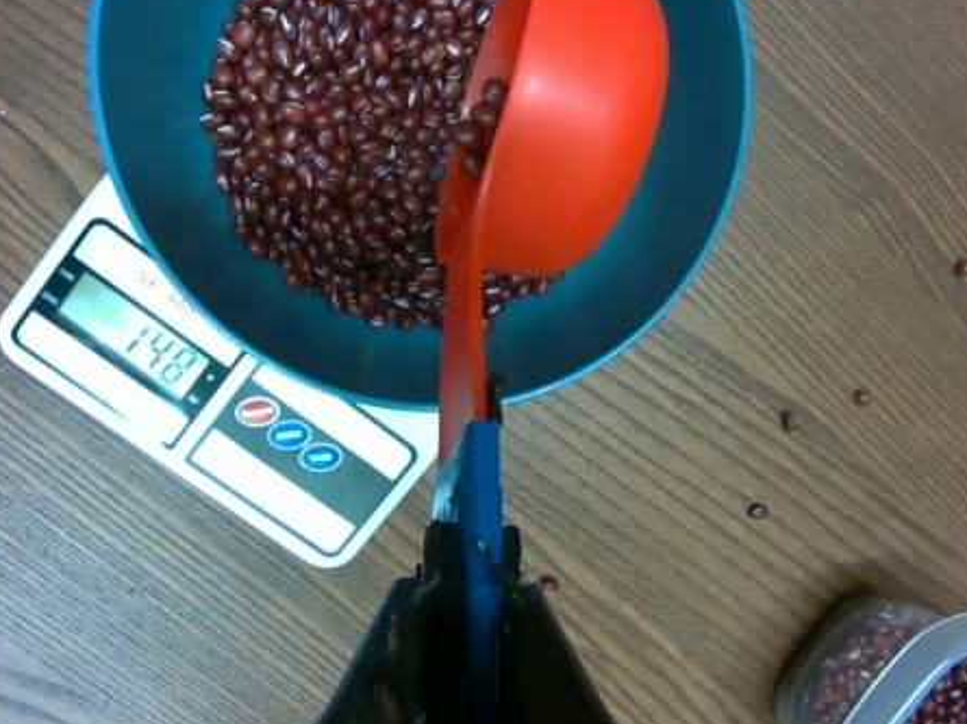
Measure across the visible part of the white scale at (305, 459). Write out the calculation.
Physical span ≈ 15.1 cm
Edge pixels: (45, 258), (392, 508)
Span in pixels = √((392 - 45)² + (508 - 258)²) = 428 px
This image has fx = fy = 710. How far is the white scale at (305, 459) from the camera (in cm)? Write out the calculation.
Distance from the camera = focal length × physical span / span in pixels = 710 × 15.1 / 428 = 25.0 cm
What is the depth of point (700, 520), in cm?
31.3
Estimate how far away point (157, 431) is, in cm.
25.6
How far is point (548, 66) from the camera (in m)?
0.138
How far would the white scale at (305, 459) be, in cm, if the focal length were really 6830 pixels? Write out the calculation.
Distance from the camera = focal length × physical span / span in pixels = 6830 × 15.1 / 428 = 241.0 cm
